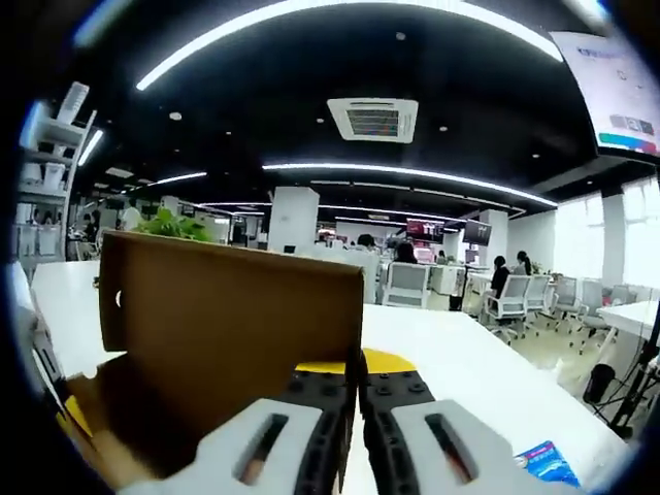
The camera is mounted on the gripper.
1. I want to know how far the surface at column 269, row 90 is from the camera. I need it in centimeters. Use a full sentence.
From where the picture was taken, the surface at column 269, row 90 is about 187.2 cm away.
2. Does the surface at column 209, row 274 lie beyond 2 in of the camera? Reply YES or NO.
YES
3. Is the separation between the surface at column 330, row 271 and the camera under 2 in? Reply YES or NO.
NO
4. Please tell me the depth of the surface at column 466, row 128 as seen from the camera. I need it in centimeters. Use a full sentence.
From the lens, the surface at column 466, row 128 is about 222.7 cm away.
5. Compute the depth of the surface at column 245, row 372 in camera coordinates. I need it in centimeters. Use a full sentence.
The surface at column 245, row 372 lies at roughly 11.2 cm from the camera.
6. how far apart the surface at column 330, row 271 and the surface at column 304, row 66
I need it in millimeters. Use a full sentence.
Taking depth into account, the surface at column 330, row 271 and the surface at column 304, row 66 are 2368 mm apart.
